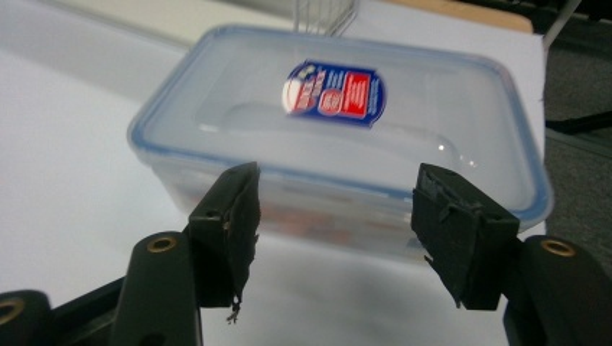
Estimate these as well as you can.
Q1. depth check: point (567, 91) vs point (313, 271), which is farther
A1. It would be point (567, 91).

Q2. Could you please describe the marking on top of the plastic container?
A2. It has an oval blue sticker with red and white printed areas.

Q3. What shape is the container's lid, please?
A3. A rectangle with rounded corners

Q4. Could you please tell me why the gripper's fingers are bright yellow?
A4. They aren't yellow; they're black.

